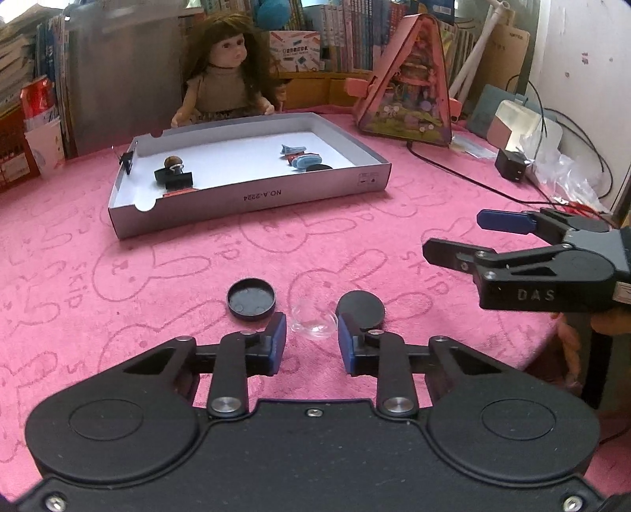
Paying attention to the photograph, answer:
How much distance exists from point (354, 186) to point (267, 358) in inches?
9.95

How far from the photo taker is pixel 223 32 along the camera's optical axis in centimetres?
35.7

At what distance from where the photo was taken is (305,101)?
59.0cm

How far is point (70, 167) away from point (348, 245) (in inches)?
19.50

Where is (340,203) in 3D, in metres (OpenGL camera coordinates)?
(0.028, 0.048, -0.312)

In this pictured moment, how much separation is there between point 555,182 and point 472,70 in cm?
40.3

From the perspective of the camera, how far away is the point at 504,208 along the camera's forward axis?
34.6 cm

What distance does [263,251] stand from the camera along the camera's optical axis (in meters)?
0.242

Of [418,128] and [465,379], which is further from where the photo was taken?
[418,128]

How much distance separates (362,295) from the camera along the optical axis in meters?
0.206

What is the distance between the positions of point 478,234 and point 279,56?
51.1cm

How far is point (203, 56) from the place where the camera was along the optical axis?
15.19 inches

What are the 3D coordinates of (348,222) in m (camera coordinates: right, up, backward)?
(0.033, 0.025, -0.285)

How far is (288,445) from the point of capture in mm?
48

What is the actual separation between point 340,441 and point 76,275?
0.865ft

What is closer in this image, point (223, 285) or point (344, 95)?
point (223, 285)

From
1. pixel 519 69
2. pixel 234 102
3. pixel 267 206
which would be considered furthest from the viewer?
pixel 519 69

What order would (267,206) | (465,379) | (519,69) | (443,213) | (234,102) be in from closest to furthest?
1. (465,379)
2. (267,206)
3. (443,213)
4. (234,102)
5. (519,69)

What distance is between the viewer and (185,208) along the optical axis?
0.250m

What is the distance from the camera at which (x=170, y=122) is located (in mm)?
479

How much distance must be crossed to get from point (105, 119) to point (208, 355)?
55.9 centimetres

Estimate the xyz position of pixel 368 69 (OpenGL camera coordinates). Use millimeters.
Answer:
(140, 460, -651)

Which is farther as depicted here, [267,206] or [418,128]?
[418,128]
